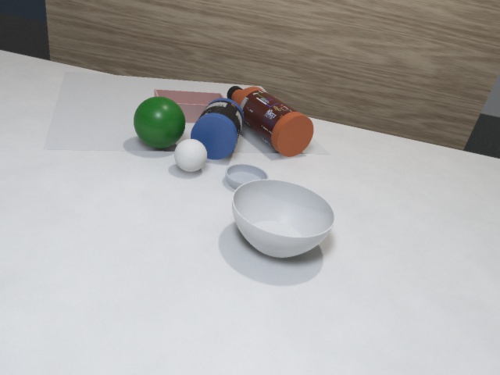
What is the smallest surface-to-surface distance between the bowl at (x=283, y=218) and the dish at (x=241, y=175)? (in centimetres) 4.2
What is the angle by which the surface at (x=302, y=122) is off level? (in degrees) 90
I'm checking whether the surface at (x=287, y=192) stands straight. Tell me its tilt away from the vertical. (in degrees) 17
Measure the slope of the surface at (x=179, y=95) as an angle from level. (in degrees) 89
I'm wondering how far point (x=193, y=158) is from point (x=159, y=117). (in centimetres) 7.2
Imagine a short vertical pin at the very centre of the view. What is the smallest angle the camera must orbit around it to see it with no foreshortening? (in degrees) 29
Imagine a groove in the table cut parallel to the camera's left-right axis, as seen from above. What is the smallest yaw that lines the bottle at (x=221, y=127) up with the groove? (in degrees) 83
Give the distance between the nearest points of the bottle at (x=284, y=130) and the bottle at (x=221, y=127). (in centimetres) 0.4
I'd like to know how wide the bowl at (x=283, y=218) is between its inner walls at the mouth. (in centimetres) 9.7
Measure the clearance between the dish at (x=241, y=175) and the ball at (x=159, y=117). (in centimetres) 8.0
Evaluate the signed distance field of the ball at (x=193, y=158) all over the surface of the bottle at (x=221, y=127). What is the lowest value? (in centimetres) 1.9
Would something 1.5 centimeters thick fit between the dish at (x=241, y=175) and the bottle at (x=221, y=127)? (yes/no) yes
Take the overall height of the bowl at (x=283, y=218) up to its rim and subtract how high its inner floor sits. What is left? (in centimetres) 3.8
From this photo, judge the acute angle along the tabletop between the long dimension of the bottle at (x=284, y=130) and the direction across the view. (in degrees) 59
